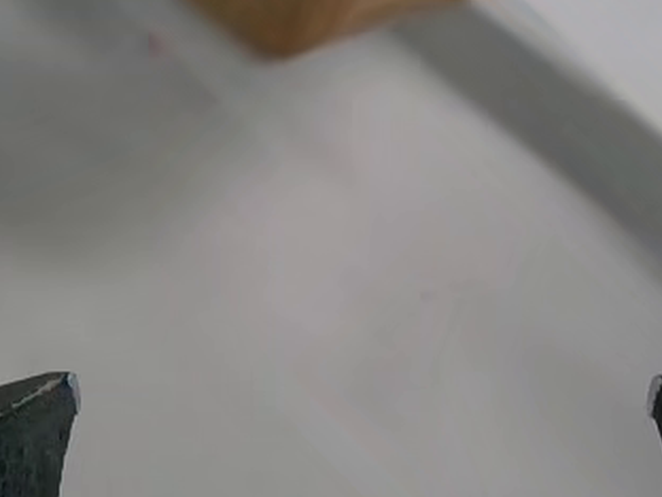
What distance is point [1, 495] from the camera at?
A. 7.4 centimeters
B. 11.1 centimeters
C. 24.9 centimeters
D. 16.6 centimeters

A

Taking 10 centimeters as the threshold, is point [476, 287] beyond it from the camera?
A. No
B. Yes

B

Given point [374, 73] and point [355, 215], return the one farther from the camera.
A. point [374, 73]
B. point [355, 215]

A

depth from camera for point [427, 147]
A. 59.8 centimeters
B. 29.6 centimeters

B

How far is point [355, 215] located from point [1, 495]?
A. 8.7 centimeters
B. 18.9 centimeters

B

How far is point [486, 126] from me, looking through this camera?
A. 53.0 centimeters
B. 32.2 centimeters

B

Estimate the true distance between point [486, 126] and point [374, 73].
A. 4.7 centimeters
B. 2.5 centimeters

A

